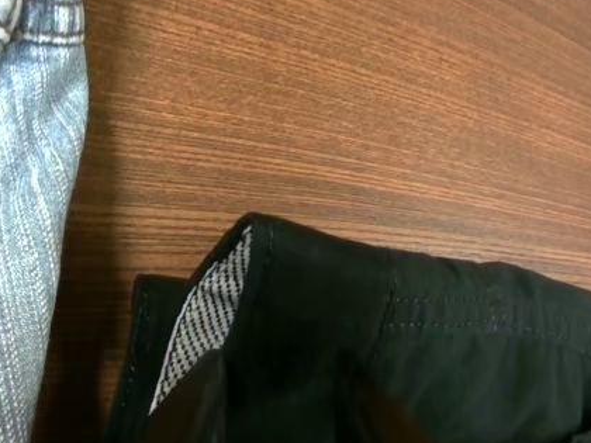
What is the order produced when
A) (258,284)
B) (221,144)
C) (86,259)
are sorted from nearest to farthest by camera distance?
(258,284) → (86,259) → (221,144)

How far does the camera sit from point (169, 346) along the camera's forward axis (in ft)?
0.357

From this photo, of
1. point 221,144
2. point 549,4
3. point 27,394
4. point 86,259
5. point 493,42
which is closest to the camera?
point 27,394

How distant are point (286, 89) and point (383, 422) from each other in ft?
0.414

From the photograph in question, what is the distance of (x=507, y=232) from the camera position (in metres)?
0.210

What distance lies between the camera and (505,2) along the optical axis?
24.8 centimetres

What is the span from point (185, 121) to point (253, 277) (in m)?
0.068

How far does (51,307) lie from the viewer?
0.268 ft

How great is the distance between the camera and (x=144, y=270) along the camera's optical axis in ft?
0.421

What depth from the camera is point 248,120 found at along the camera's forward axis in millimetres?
154

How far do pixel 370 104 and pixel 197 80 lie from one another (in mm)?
72

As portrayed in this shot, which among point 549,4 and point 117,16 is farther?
point 549,4

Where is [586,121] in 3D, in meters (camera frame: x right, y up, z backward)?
(0.169, 0.058, -0.265)

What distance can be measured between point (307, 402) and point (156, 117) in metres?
0.092

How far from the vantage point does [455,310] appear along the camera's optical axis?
144 millimetres

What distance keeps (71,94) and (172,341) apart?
6.1 centimetres

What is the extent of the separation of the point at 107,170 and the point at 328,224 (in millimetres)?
75

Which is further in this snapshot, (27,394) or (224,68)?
(224,68)

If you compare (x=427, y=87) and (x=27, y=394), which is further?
(x=427, y=87)

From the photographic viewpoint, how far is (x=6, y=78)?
88 millimetres

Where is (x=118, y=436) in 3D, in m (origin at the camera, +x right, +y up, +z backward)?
(-0.042, -0.051, -0.108)

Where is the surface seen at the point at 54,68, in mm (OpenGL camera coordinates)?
(-52, 33, -96)

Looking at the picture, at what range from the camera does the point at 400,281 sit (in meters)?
0.131
